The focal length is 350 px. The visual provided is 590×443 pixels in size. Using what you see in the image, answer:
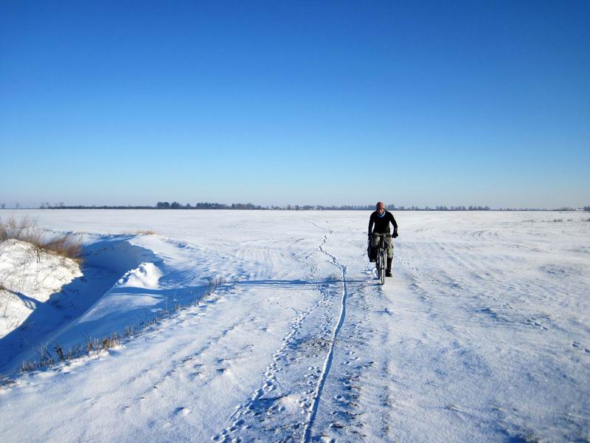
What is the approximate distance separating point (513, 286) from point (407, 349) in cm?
608

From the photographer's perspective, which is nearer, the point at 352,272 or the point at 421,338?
the point at 421,338

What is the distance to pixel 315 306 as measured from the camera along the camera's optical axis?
25.2ft

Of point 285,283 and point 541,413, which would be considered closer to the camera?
point 541,413

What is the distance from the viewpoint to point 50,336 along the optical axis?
34.5 feet

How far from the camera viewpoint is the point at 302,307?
25.2 feet

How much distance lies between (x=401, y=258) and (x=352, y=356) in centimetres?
1089

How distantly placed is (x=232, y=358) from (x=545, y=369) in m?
4.11

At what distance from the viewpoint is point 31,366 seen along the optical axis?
5074mm

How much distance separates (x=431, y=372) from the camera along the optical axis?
14.8 ft

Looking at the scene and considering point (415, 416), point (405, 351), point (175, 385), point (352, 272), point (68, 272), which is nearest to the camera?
point (415, 416)

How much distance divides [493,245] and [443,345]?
688 inches

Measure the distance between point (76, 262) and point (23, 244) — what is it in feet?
7.45

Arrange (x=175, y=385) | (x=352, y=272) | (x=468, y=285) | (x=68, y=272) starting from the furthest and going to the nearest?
(x=68, y=272)
(x=352, y=272)
(x=468, y=285)
(x=175, y=385)

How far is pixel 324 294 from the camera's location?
348 inches

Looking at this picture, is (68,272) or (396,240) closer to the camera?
(68,272)

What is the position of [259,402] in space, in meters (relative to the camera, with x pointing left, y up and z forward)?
(0.37, -1.94, 3.79)

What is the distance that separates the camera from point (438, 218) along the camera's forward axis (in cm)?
5994

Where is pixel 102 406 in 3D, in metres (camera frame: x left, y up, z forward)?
(2.02, -1.94, 3.72)

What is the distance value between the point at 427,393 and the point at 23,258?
53.6ft

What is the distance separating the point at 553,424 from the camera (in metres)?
3.38

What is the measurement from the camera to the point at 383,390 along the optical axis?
13.2ft

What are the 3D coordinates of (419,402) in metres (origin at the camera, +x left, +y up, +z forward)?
(-1.32, -1.92, 3.78)
